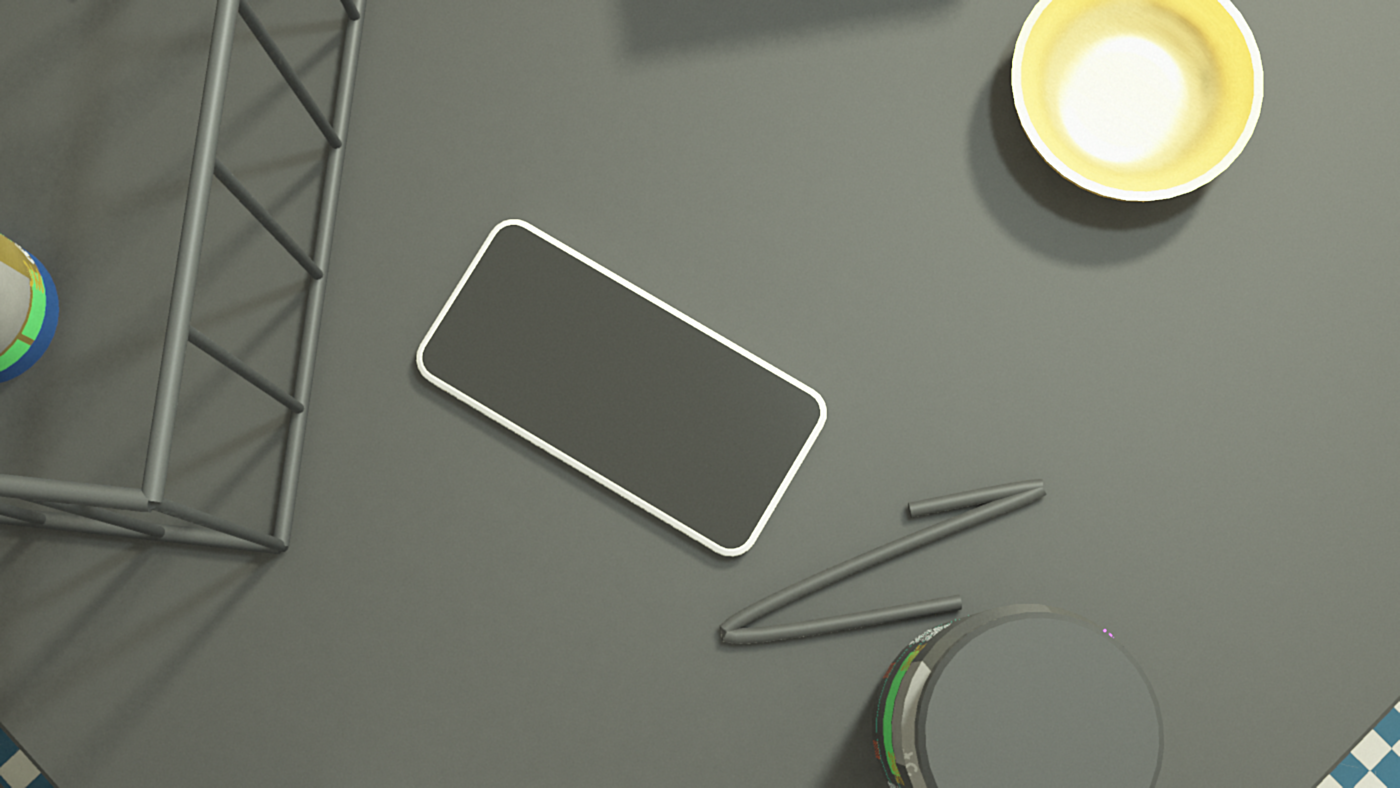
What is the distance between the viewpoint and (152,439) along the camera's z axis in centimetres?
54.4

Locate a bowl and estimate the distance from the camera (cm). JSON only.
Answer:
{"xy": [1137, 92], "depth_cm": 73.4}

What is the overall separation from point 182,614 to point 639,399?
19.0cm

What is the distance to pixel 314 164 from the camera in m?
0.735

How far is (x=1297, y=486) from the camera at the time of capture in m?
0.714

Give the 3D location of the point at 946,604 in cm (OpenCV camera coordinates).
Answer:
(9.2, 7.8, 70.2)

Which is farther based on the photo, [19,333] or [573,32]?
[573,32]

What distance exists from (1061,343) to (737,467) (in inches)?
5.27

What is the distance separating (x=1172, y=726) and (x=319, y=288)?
1.182 ft

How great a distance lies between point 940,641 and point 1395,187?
0.287 meters

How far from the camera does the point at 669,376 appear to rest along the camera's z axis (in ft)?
2.340

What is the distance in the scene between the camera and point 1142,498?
2.340ft

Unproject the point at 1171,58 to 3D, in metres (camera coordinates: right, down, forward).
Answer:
(0.184, -0.131, 0.736)

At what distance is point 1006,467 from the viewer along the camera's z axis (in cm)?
71.5

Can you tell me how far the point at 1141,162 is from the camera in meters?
0.729

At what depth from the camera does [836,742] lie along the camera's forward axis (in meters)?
0.700
